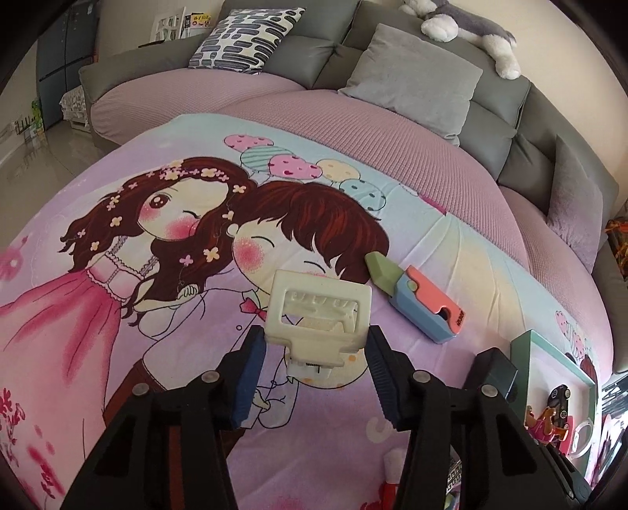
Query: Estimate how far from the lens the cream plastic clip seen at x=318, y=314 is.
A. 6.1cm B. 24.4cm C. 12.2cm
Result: C
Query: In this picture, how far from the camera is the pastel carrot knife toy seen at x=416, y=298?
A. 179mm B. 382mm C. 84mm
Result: A
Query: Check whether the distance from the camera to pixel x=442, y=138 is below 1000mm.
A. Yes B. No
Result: A
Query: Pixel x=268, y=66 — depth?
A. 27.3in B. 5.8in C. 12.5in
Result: A
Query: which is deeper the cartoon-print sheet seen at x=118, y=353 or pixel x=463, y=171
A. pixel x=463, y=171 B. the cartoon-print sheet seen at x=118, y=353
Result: A
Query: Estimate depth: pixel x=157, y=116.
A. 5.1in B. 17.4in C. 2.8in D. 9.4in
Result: B
